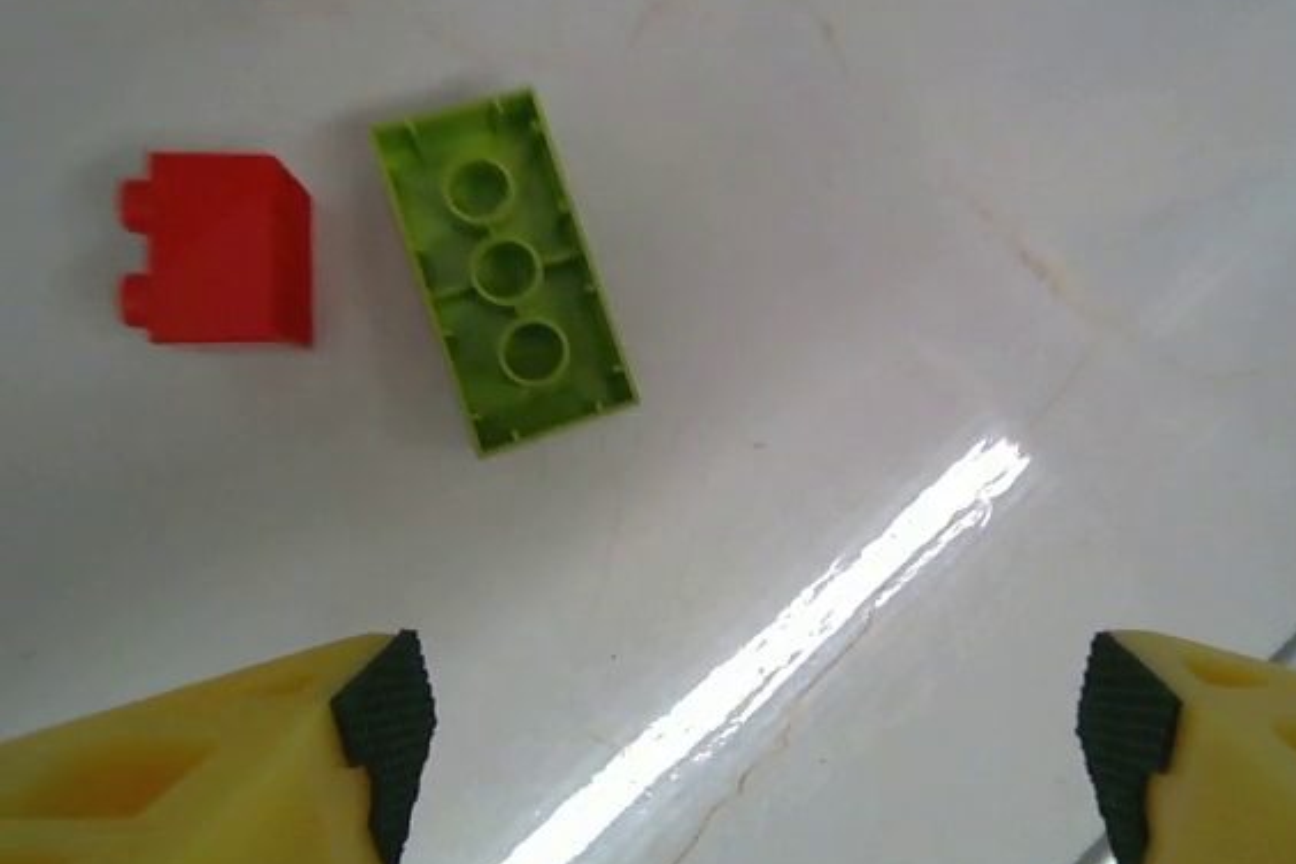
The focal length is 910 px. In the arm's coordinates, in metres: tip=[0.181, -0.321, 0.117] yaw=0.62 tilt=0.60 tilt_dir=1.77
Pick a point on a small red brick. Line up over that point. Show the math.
Small red brick: at (219, 251)
Spot straight below the gripper: (620, 553)
Offset right in the image ≈ -0.070 m
Offset up in the image ≈ 0.055 m
Image right, in the arm's axes = (cos(yaw), sin(yaw)) = (cos(0.62), sin(0.62)) = (0.814, 0.581)
Image up, in the arm's axes = (-sin(yaw), cos(yaw)) = (-0.581, 0.814)
Move = offset right × image right + offset up × image up = -0.070 × (0.814, 0.581) + 0.055 × (-0.581, 0.814) = (-0.089, 0.004) m
Goal = tip + move = (0.181, -0.321) + (-0.089, 0.004) = (0.092, -0.317) m
Distance to move = √((-0.089)² + 0.004²) = 0.089 m
Lined up to begin with (within 0.02 m)? 0.089 ≥ 0.02, so no
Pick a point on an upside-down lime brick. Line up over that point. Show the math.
Upside-down lime brick: at (506, 270)
Spot straight below the gripper: (620, 553)
Offset right in the image ≈ -0.025 m
Offset up in the image ≈ 0.056 m
Image right, in the arm's axes = (cos(yaw), sin(yaw)) = (cos(0.62), sin(0.62)) = (0.814, 0.581)
Image up, in the arm's axes = (-sin(yaw), cos(yaw)) = (-0.581, 0.814)
Move = offset right × image right + offset up × image up = -0.025 × (0.814, 0.581) + 0.056 × (-0.581, 0.814) = (-0.053, 0.031) m
Goal = tip + move = (0.181, -0.321) + (-0.053, 0.031) = (0.128, -0.290) m
Distance to move = √((-0.053)² + 0.031²) = 0.061 m
Lined up to begin with (within 0.02 m)? 0.061 ≥ 0.02, so no
